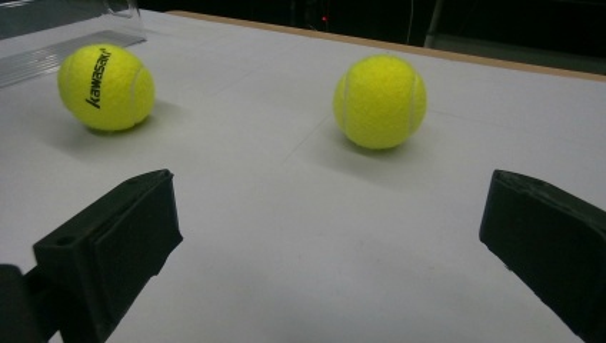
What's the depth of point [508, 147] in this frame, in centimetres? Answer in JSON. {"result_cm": 24.2}
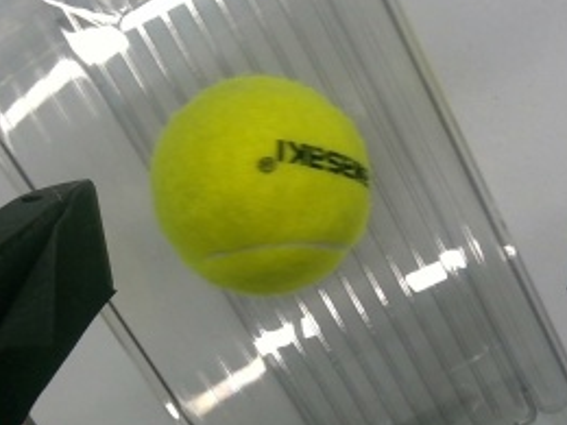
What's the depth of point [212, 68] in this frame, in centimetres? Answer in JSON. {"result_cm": 17.8}
